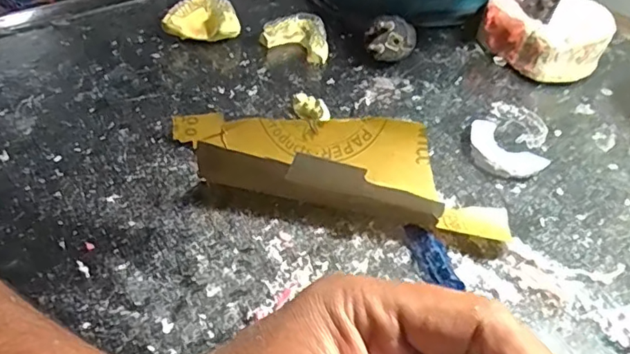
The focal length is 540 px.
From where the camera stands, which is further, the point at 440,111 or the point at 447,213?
the point at 440,111

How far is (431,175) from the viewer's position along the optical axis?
13.84 inches

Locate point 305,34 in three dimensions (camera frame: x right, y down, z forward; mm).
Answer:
(-9, -123, 466)

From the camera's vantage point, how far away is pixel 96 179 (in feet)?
1.104

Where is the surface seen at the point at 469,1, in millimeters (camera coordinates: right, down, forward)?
(135, -155, 489)

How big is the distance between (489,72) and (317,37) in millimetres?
143

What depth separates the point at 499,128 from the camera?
1.297 feet

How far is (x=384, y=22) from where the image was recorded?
42.7 cm

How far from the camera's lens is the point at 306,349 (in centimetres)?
16.3

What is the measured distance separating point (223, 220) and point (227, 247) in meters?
0.020

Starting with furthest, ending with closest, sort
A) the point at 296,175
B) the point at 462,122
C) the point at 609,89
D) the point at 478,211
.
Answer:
the point at 609,89, the point at 462,122, the point at 478,211, the point at 296,175

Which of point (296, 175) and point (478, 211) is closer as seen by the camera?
point (296, 175)

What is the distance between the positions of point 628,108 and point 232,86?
0.987 feet

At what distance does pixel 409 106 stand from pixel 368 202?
0.129 metres

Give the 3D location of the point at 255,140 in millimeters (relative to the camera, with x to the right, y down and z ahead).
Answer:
(-40, -24, 361)

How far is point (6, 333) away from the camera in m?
0.186

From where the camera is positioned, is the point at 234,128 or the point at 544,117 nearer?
the point at 234,128

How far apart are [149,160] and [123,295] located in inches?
4.17

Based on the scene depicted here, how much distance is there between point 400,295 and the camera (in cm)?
17.0

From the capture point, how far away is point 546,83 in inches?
17.56

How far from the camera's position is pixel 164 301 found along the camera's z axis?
27.7cm

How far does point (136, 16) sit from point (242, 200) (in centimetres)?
25.8

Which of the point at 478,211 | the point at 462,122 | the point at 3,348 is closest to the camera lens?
the point at 3,348
